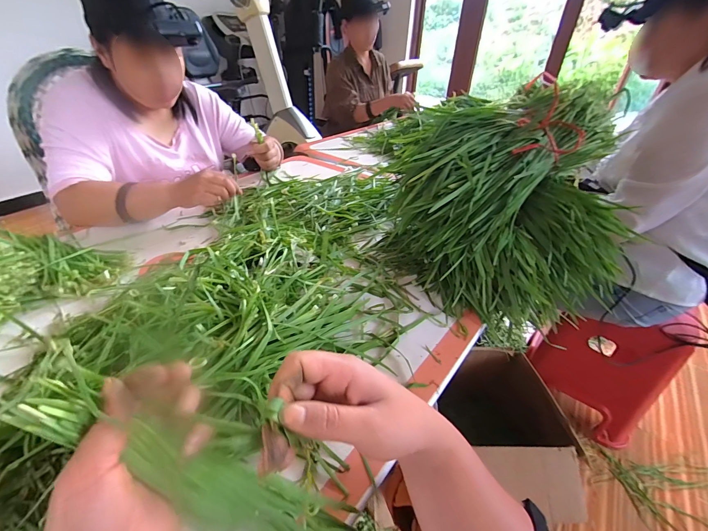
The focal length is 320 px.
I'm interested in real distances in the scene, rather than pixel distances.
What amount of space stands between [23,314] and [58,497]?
0.453 meters

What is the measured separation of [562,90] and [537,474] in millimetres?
822

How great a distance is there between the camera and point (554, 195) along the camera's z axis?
19.93 inches

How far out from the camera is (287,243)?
1.797 ft

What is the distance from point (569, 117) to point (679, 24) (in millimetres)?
344

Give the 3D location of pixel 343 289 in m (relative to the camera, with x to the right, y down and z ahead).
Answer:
(-0.017, 0.039, 0.520)

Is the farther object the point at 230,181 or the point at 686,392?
the point at 686,392

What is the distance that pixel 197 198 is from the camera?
676 millimetres

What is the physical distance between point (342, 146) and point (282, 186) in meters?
0.448

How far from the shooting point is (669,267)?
740 mm

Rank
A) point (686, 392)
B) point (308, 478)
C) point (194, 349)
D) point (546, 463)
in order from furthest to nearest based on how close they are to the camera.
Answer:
point (686, 392) > point (546, 463) > point (194, 349) > point (308, 478)

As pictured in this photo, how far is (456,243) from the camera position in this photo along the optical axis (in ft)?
1.667

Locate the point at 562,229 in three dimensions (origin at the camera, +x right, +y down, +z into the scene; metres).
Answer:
(0.314, -0.054, 0.483)

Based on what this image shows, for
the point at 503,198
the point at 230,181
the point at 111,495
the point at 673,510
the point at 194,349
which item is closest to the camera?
the point at 111,495

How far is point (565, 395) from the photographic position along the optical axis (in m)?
1.150

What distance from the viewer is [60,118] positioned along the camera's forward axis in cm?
71.5

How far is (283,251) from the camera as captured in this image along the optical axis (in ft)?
1.742

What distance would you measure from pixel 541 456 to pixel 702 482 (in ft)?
2.377

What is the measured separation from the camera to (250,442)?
209 millimetres

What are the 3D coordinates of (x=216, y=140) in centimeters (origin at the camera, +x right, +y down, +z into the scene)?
(-41.4, -38.0, 97.5)

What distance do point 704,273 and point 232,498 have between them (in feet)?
3.363

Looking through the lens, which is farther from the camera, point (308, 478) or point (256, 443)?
point (308, 478)

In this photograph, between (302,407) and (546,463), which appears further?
(546,463)
